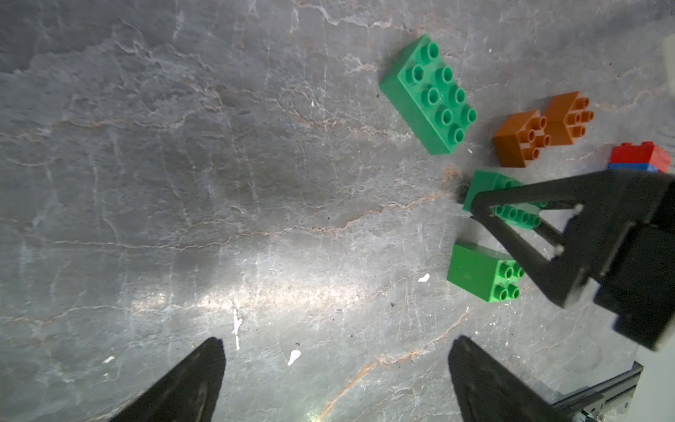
- What left-right and up-down translation of the end effector aligns it with the long green brick at pixel (420, 87), leaving depth alone?
- right: 2.0 inches, up: 3.4 inches
- how far away is the long green brick at pixel (420, 87) from the camera in this shot
- 5.5 inches
